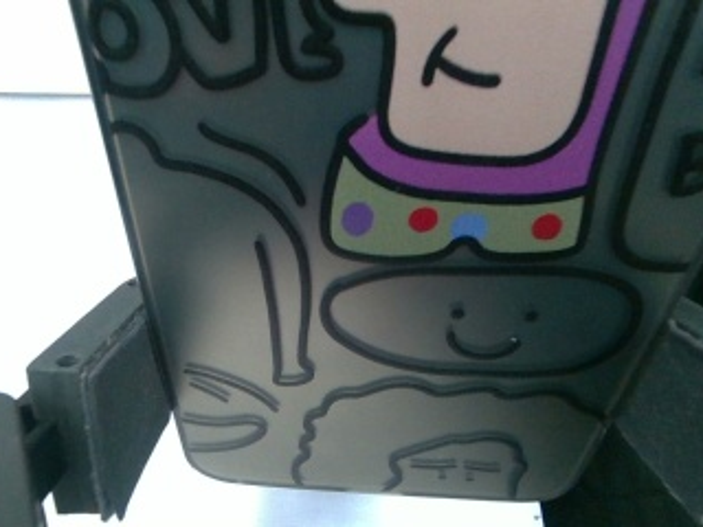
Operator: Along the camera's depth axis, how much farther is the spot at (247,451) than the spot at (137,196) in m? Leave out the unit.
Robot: 0.030
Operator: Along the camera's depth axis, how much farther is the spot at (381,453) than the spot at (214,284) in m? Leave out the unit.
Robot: 0.022
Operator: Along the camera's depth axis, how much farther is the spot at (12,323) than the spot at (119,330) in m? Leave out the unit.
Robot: 0.090
